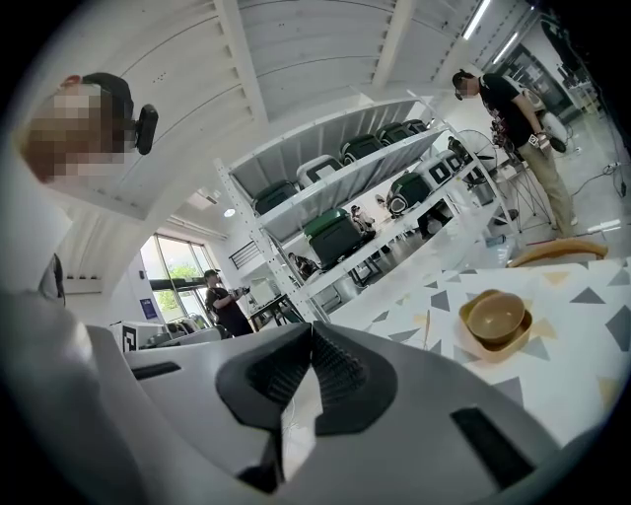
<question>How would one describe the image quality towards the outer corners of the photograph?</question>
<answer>Dark, with heavy vignetting.</answer>
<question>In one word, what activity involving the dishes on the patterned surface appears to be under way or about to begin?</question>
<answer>Stacking</answer>
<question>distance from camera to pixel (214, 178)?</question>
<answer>around 1.57 m</answer>
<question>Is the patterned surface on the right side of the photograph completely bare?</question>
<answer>No, there are dishes resting on it.</answer>
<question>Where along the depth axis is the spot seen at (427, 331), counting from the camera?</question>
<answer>around 0.33 m</answer>
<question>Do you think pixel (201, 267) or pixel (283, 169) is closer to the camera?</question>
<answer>pixel (283, 169)</answer>
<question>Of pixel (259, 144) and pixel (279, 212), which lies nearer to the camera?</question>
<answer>pixel (279, 212)</answer>
